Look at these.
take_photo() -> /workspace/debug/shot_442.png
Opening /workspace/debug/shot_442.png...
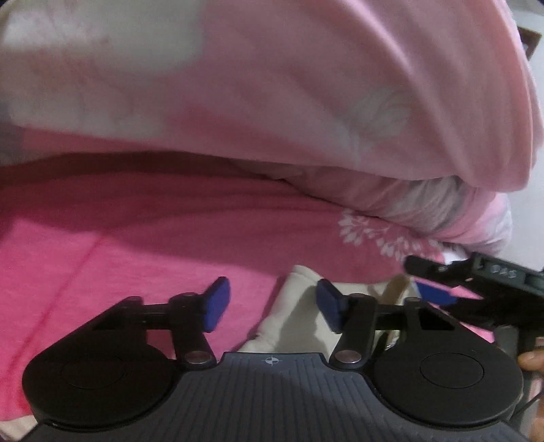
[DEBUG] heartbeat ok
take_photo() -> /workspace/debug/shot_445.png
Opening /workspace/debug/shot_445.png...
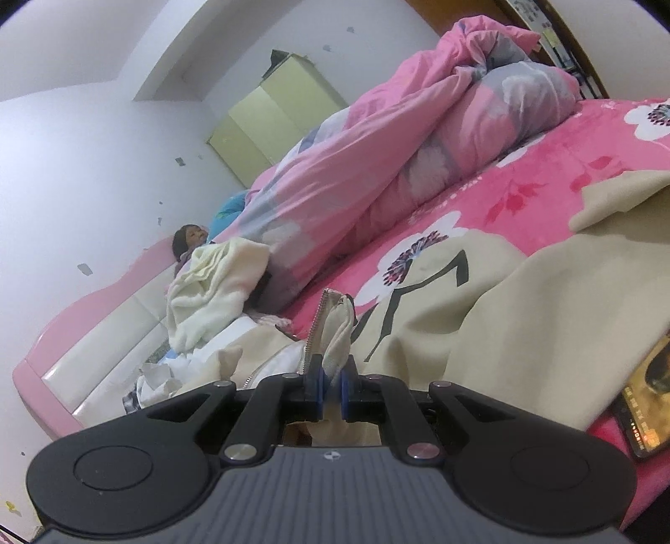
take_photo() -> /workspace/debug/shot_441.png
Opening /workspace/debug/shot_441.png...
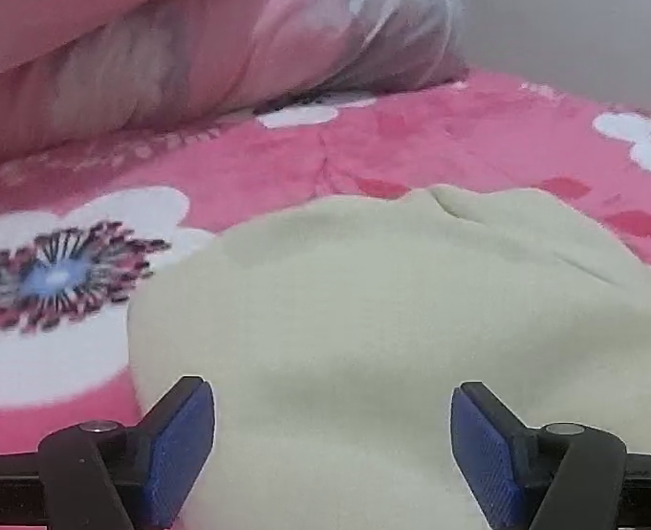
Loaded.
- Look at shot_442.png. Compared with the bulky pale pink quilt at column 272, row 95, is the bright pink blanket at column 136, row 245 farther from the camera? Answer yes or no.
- yes
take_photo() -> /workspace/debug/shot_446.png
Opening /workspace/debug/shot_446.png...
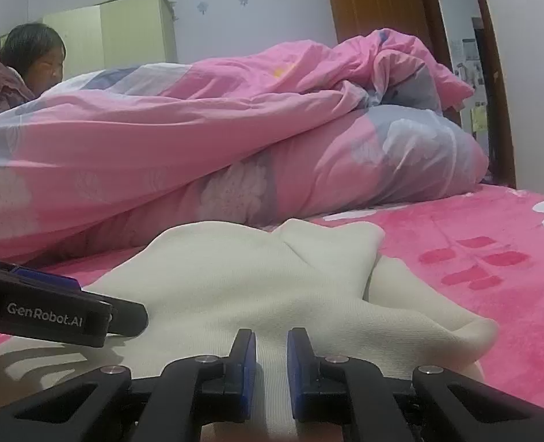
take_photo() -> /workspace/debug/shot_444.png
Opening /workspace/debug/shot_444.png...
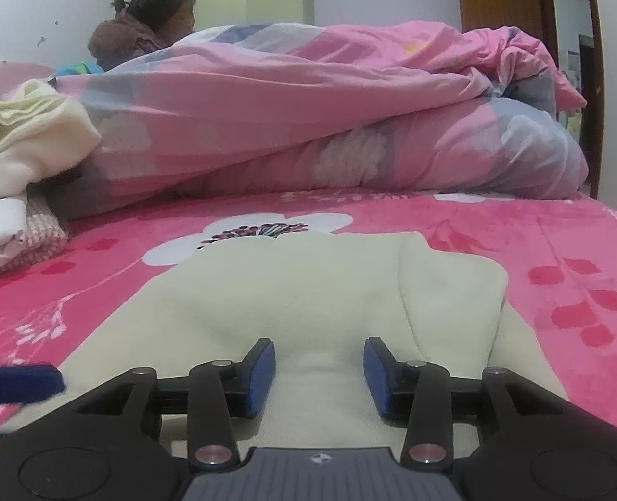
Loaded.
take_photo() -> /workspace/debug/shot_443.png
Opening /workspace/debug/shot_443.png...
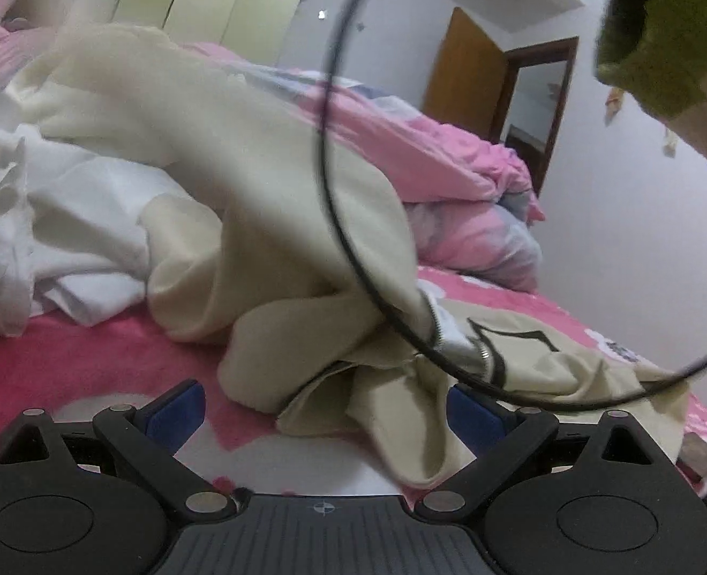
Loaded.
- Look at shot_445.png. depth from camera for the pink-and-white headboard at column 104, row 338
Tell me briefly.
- Around 105.5 centimeters.
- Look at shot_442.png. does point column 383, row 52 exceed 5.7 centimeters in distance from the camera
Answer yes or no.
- yes
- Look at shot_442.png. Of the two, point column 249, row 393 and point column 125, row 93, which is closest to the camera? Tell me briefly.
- That's point column 249, row 393.
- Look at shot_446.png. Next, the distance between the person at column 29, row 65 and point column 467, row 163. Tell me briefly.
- My estimate is 112.0 centimeters.
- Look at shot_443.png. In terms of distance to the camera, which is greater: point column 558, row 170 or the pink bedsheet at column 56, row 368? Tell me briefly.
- I think point column 558, row 170.
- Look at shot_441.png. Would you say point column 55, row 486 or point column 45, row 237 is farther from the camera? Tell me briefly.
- Point column 45, row 237 is further away.
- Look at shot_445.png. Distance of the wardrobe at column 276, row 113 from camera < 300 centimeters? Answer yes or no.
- yes
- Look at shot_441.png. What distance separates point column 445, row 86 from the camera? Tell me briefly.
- 85.6 centimeters or so.
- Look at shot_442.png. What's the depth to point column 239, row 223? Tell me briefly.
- About 21.5 centimeters.
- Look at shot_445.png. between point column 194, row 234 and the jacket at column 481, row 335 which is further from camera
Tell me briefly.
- Point column 194, row 234 is the more distant one.
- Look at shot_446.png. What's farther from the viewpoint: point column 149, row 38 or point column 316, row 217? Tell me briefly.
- I'd go with point column 149, row 38.
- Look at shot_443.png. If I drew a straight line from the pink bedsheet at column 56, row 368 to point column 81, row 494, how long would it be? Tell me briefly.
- I'd say 16.6 centimeters.
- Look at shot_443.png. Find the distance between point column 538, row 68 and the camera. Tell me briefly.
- The depth is 232.9 centimeters.
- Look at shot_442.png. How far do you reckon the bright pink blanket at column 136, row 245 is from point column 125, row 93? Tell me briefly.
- The distance is about 10.2 centimeters.
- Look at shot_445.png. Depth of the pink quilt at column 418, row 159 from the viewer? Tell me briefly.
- Somewhere near 67.0 centimeters.
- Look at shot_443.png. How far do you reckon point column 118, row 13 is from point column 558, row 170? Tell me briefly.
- About 255.0 centimeters, straight-line.
